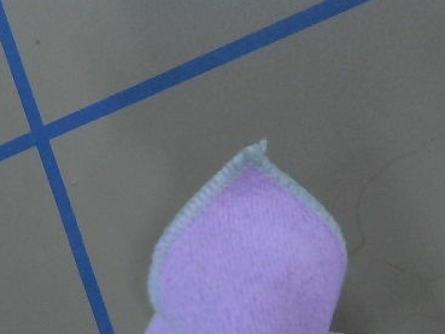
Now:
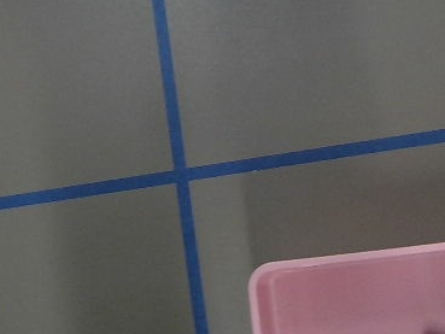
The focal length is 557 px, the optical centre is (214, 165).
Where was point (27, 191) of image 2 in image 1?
out of view
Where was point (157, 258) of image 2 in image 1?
out of view
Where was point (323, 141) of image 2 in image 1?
out of view
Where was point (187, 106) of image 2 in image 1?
out of view
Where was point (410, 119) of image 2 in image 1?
out of view
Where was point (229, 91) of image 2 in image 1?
out of view
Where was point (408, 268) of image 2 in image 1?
out of view
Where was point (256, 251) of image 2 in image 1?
out of view
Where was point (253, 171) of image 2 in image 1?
out of view
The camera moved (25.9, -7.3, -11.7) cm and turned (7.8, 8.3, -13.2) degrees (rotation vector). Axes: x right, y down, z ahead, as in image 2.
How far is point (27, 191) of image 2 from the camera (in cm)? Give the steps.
Match in image 1: out of view, so can't triangulate
Depth by eye ~ 44.7 cm
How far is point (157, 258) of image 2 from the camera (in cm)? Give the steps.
Match in image 1: out of view, so can't triangulate
Depth by eye ~ 42.9 cm
